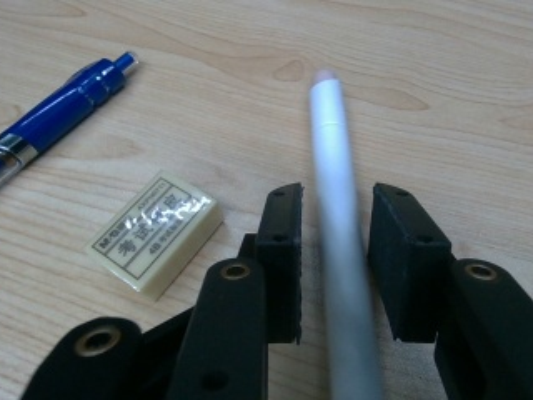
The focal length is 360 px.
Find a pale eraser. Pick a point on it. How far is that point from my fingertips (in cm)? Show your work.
Where the fingertips would meet: pixel (329, 220), depth ≈ 11.2 cm
Pale eraser: pixel (155, 232), depth ≈ 10.0 cm
Ahead = object depth − fingertip depth = 10.0 − 11.2 = -1.2 cm
Right of the fingertips ≈ -4.9 cm
Down from the fingertips ≈ 0.3 cm
Distance = √(ahead² + right² + down²) = √((-1.2)² + (-4.9)² + 0.3²) = 5.1 cm
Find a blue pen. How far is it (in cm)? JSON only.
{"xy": [37, 132], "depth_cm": 12.3}
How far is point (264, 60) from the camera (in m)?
0.156
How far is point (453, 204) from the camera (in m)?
0.122
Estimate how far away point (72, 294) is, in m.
0.103
